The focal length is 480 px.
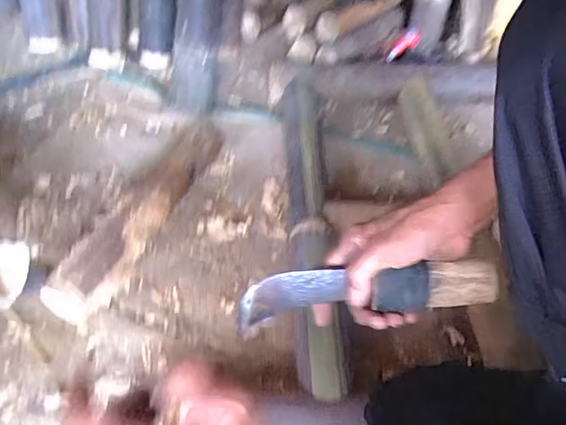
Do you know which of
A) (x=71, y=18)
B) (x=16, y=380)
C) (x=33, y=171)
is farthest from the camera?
(x=71, y=18)

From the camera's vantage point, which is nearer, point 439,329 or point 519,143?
point 519,143

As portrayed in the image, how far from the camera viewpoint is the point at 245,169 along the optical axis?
0.791 metres

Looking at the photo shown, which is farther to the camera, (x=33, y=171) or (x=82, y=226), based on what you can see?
(x=33, y=171)

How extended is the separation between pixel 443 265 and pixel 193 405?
0.255 meters

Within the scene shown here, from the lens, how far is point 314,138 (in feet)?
2.539

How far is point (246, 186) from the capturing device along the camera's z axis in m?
0.791

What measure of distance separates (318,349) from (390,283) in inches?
6.12

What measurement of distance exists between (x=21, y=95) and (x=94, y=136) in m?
0.181

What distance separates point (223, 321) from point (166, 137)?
14.60 inches

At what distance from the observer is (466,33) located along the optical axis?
1.024m

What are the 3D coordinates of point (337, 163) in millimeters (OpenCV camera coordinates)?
(94, -83, 818)

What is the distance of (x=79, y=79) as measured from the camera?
3.039ft

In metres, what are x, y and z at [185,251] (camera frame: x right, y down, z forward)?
(-0.141, 0.057, 0.695)

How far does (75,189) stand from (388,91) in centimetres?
57.3

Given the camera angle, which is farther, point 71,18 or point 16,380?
point 71,18

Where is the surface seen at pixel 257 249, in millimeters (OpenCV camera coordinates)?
(-38, 54, 694)

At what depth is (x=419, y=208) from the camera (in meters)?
0.410

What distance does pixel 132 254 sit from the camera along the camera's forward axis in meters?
0.635

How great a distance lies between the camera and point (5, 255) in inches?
18.86

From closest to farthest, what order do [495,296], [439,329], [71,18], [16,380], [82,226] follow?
[495,296], [16,380], [439,329], [82,226], [71,18]

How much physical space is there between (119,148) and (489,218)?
61.6 cm

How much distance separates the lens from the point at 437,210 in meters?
0.402
